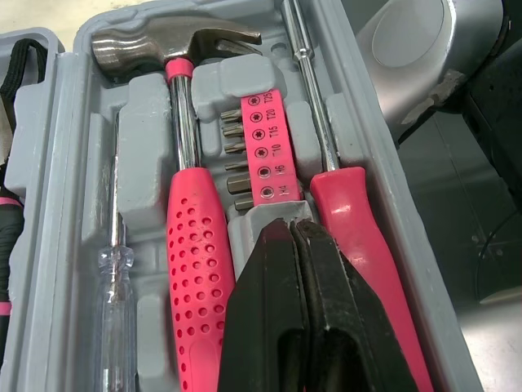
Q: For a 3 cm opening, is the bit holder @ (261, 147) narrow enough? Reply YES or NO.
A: YES
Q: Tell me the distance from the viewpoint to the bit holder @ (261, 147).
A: It's about 11.7 cm away.
